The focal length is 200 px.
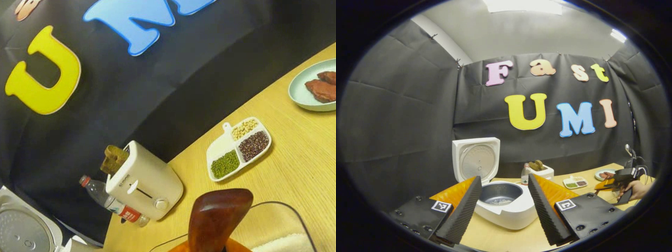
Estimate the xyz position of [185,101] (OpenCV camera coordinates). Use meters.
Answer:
(0.051, -0.088, 0.598)

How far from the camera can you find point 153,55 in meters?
0.552

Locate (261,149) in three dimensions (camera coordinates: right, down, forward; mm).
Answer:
(183, 49, 343)

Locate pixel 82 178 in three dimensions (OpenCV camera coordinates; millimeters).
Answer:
(-226, 141, 450)

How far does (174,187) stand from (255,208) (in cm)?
20.9

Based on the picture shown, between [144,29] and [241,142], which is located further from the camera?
[144,29]

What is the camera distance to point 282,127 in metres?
0.364

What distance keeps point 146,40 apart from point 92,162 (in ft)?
1.744

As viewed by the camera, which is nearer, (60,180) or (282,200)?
(282,200)

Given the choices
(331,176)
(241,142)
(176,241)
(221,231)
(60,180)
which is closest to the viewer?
(221,231)

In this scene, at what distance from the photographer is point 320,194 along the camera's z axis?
0.188 metres

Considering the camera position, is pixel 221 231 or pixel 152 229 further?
pixel 152 229

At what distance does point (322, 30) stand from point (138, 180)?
0.780 metres

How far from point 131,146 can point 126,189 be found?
146 mm

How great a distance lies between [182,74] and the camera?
0.566 m

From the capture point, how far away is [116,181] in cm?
40.2

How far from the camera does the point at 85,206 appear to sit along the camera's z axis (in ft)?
2.567

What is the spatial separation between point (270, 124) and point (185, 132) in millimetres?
297

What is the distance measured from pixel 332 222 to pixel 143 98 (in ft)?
1.920

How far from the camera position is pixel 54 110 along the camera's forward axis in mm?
633

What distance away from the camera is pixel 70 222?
790 mm

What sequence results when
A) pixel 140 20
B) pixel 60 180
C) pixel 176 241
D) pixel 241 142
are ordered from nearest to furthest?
pixel 176 241 → pixel 241 142 → pixel 140 20 → pixel 60 180

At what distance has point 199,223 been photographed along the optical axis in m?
0.081
